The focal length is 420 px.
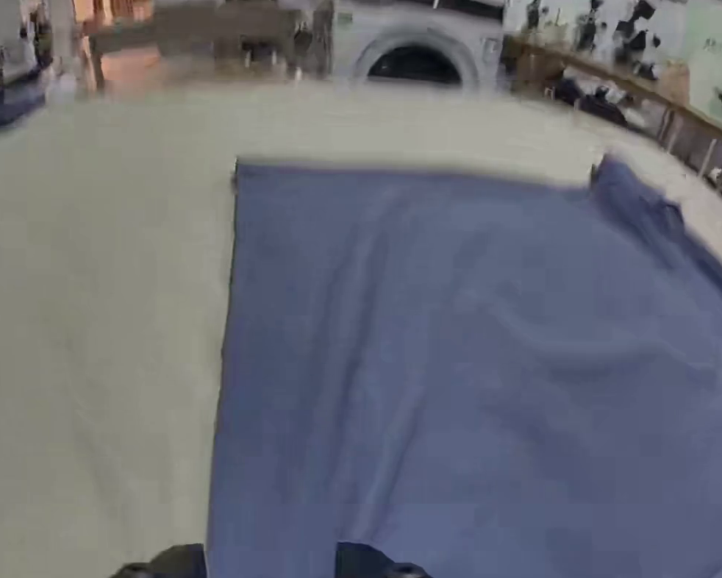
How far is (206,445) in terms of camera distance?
0.19 meters

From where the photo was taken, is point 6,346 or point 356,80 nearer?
point 6,346

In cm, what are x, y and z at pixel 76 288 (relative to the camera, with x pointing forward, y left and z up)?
(25.9, 20.6, 0.7)

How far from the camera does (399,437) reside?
0.681 feet

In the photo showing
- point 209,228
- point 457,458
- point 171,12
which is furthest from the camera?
point 171,12

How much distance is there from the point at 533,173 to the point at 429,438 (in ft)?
1.57

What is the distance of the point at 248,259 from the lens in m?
0.30

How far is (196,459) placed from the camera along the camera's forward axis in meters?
0.18

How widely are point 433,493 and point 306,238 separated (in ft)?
0.71

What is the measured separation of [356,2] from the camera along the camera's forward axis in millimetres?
1158

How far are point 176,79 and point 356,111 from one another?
1.32 meters

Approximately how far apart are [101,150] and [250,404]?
46.7 centimetres

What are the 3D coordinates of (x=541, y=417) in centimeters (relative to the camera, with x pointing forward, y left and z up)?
(23.1, -11.1, -7.1)

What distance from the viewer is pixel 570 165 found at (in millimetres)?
644

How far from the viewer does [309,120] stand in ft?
2.01

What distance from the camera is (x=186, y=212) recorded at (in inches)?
13.96

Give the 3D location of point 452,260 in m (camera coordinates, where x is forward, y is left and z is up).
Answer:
(0.337, -0.074, 0.024)

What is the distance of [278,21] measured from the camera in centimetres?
128.7

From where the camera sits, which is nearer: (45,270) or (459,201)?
(45,270)

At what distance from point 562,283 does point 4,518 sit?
16.59 inches

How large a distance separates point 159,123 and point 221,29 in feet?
3.06

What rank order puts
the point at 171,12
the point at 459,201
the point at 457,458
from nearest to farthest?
the point at 457,458
the point at 459,201
the point at 171,12
